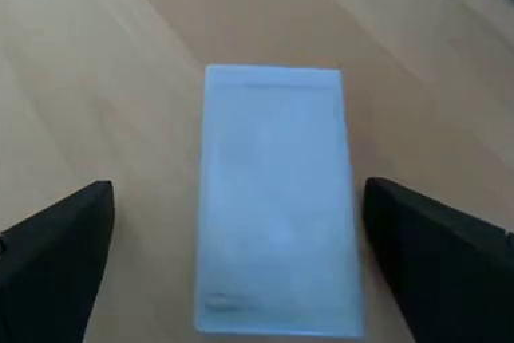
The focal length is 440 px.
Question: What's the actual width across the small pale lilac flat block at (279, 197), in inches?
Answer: 1.4 inches

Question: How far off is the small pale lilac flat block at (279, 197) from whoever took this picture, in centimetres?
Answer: 9.8 centimetres

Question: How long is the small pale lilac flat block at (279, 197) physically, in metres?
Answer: 0.062 metres

